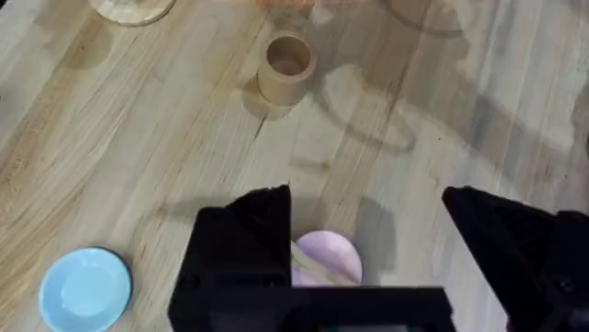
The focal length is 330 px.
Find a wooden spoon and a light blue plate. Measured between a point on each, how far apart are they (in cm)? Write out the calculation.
Wooden spoon: pixel (313, 267), depth ≈ 33.4 cm
Light blue plate: pixel (85, 288), depth ≈ 31.5 cm
Offset across the image ≈ 21.6 cm
Depth offset = 33.4 - 31.5 = 1.9 cm
Straight-line distance = sqrt(offset across the image^2 + depth offset^2) = sqrt(21.6^2 + 1.9^2) = 21.7 cm
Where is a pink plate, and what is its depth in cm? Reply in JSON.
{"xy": [336, 251], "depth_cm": 34.5}
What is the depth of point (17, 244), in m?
0.32
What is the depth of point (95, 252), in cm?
31.6
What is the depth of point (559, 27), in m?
0.45
